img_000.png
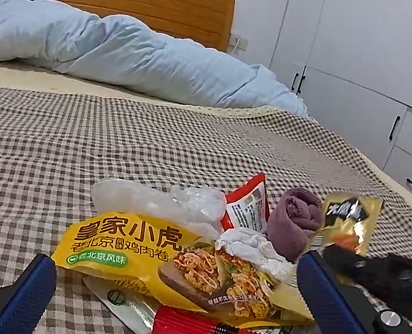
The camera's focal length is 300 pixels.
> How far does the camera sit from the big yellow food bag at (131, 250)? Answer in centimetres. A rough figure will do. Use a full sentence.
Relative to the camera, the big yellow food bag at (131, 250) sits at a depth of 20 centimetres.
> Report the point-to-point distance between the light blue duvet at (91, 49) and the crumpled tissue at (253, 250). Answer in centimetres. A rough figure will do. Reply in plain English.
Straight-line distance, the light blue duvet at (91, 49) to the crumpled tissue at (253, 250): 83 centimetres.
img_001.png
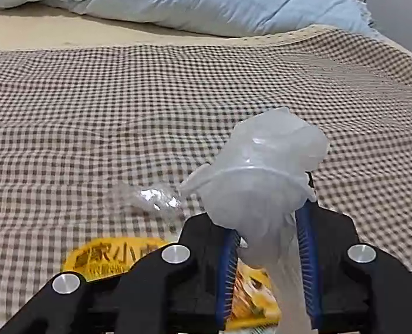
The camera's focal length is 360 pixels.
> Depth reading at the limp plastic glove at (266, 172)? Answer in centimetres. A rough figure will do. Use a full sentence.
Relative to the camera, the limp plastic glove at (266, 172) sits at a depth of 9 centimetres.
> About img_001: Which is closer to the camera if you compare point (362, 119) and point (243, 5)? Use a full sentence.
Comparing point (362, 119) and point (243, 5), the smaller distance from the camera belongs to point (362, 119).
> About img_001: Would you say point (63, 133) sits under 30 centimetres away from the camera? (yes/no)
No
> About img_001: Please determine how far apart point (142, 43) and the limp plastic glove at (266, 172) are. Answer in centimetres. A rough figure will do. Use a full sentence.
Taking depth into account, point (142, 43) and the limp plastic glove at (266, 172) are 79 centimetres apart.
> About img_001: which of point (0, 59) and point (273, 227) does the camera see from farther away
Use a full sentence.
Comparing point (0, 59) with point (273, 227), the object at greater depth is point (0, 59).
